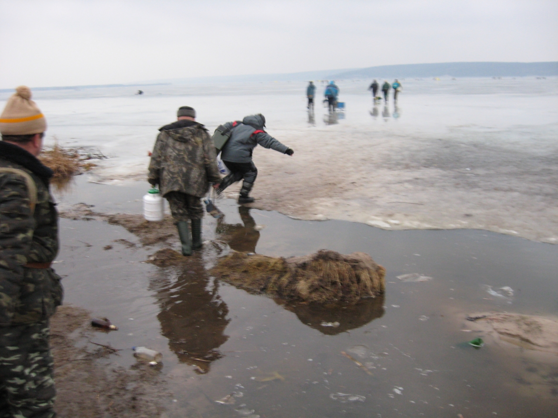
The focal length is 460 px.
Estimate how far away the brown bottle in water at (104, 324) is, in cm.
372.9
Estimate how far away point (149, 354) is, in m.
3.344
